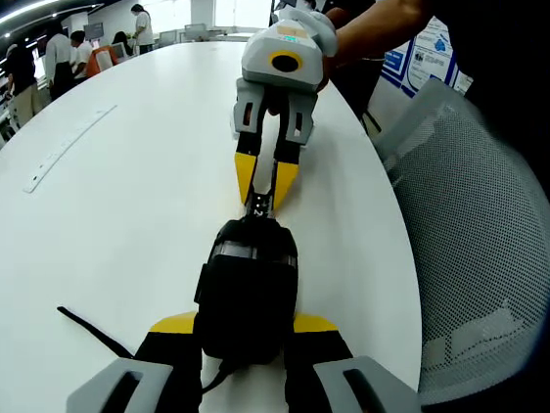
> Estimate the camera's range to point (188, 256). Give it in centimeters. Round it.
Approximately 17 cm.
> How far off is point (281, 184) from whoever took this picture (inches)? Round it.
Approximately 8 in.
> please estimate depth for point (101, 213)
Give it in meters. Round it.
Approximately 0.18 m.
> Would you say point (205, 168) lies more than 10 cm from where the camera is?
Yes.
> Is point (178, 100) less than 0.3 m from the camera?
No.
